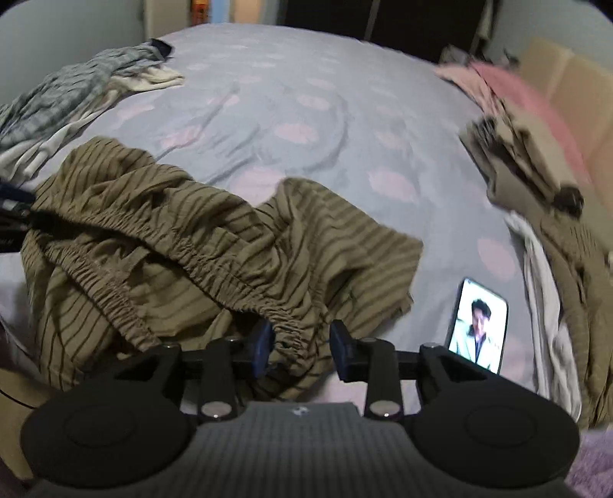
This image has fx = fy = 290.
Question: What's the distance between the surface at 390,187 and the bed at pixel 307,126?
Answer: Around 18.1 cm

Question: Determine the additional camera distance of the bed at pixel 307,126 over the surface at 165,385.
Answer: Around 37.3 cm

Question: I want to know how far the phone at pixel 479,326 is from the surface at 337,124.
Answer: Around 39.0 cm

